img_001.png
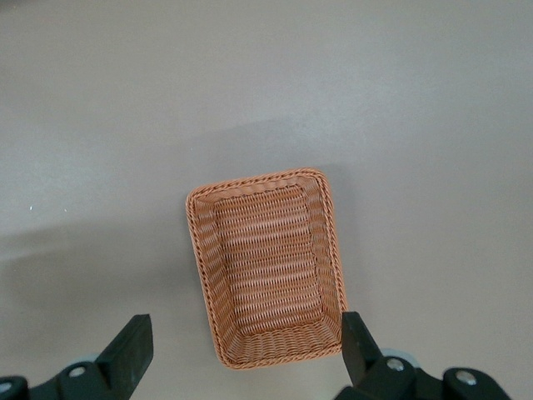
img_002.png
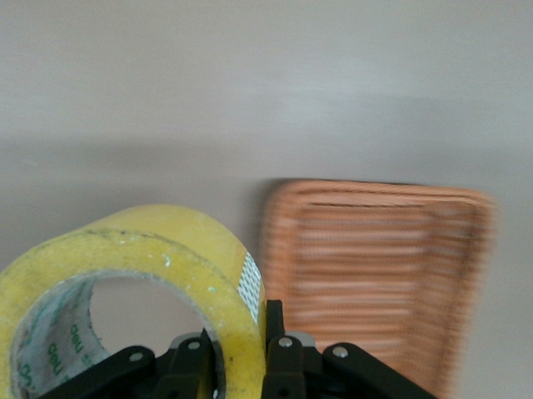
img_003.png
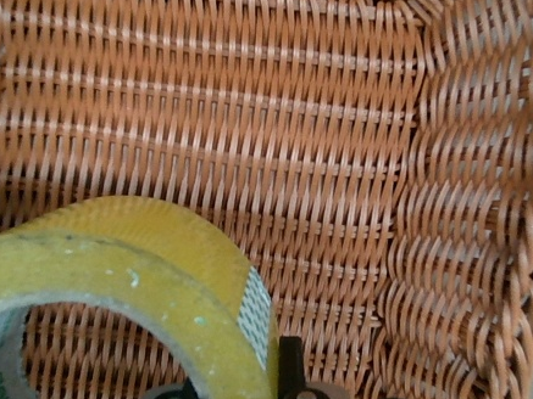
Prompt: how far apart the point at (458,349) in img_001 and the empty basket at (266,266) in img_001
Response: 0.416 m or so.

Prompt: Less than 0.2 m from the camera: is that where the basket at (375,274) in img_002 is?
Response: no

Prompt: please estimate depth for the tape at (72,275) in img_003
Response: I'd say 0.106 m.

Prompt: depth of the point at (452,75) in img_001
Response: Close to 0.561 m.

